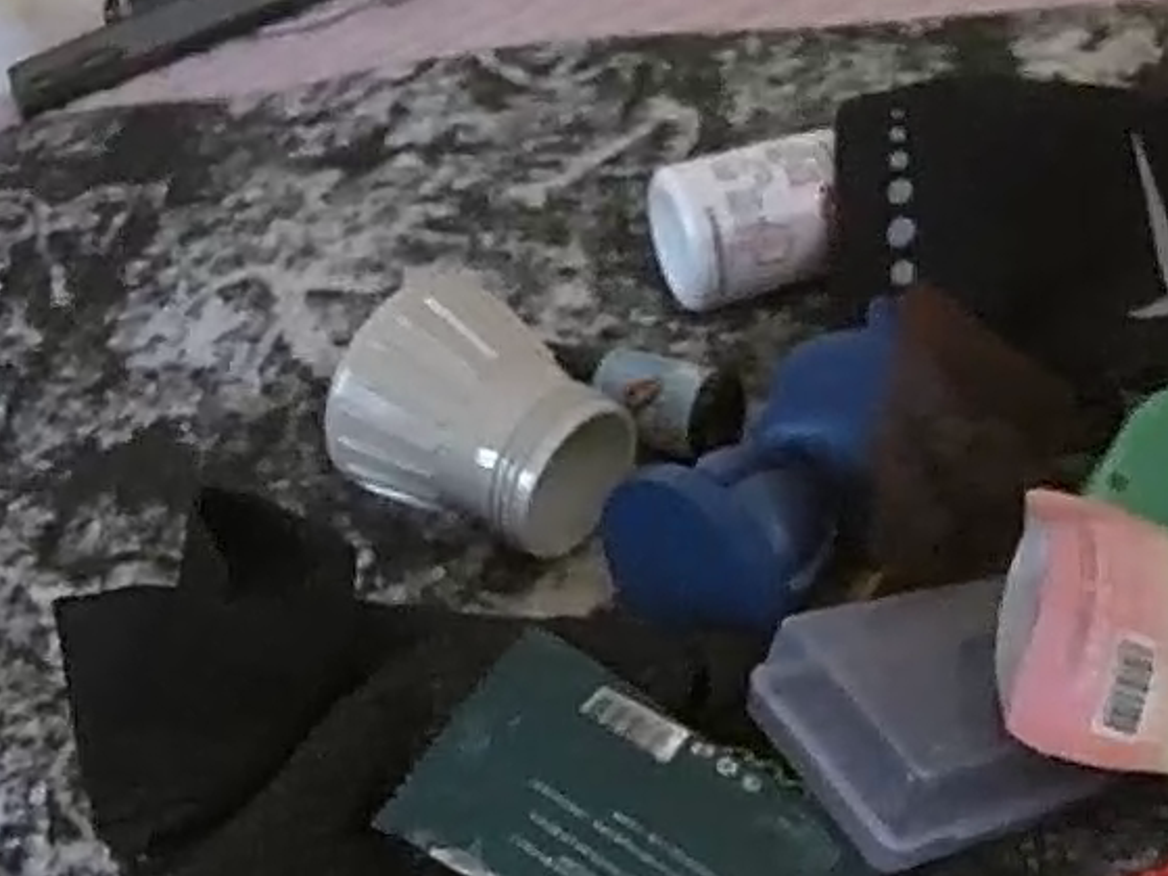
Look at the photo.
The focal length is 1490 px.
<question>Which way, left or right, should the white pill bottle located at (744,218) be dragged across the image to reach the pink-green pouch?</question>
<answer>Right</answer>
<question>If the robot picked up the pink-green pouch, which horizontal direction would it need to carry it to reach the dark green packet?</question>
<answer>Left</answer>
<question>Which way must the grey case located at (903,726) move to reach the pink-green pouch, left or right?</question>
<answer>Right</answer>
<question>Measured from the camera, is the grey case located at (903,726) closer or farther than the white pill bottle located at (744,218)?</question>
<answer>Closer</answer>
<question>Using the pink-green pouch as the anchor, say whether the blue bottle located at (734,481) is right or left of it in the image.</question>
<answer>Left</answer>
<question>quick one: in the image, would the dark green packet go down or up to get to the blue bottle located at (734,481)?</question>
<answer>Up</answer>
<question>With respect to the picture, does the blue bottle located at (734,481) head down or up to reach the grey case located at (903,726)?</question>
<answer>Down</answer>
